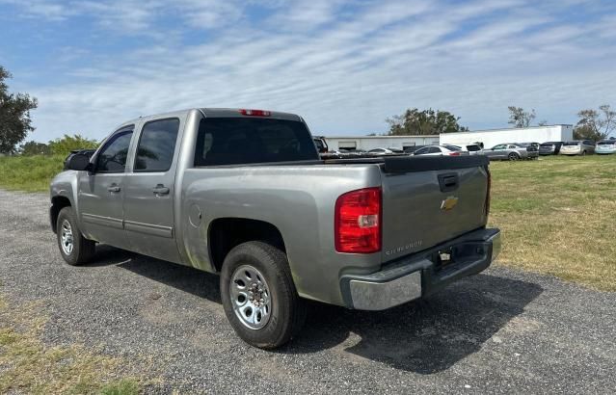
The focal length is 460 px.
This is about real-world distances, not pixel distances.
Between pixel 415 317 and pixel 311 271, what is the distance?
151cm

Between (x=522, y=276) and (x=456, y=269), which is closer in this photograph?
(x=456, y=269)

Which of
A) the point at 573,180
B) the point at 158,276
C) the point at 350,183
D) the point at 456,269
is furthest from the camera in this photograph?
the point at 573,180

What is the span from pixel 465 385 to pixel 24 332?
142 inches

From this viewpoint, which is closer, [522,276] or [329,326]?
[329,326]

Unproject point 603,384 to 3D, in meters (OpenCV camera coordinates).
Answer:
(1.90, 1.20, 2.94)

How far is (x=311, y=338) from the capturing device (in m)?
3.74

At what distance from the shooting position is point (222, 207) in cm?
360

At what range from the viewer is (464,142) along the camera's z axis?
5830cm

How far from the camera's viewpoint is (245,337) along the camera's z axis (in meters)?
3.60

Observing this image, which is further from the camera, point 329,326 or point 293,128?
point 293,128

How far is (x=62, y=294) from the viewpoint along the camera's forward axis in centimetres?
499

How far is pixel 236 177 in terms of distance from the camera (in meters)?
3.54

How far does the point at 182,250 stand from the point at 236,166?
0.90m

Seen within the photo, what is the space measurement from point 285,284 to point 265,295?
29cm

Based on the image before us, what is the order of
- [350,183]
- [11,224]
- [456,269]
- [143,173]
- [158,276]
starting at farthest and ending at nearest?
[11,224] → [158,276] → [143,173] → [456,269] → [350,183]

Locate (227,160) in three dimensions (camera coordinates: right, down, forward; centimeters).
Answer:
(-77, -35, 433)

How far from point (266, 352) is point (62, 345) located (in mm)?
1674

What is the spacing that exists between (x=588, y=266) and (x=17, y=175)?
93.8 feet

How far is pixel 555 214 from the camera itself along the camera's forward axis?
883 centimetres

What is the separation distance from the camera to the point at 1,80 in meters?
60.8

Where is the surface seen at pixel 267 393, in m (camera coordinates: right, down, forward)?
(-0.26, 1.27, 2.96)

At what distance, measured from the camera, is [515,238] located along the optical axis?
22.5ft
